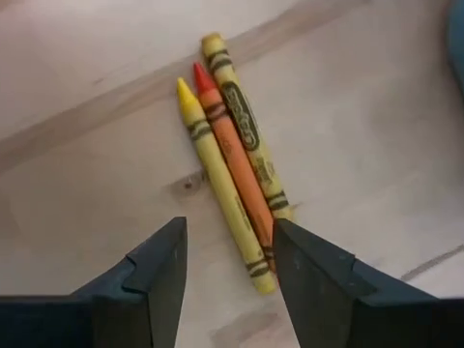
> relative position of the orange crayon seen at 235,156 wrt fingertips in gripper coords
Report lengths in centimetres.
0.3 cm to the right, then 2.0 cm up, then 2.4 cm forward
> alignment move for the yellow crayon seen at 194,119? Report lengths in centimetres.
1.3 cm to the left, then 3.5 cm up
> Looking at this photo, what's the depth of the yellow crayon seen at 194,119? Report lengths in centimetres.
12.3 cm
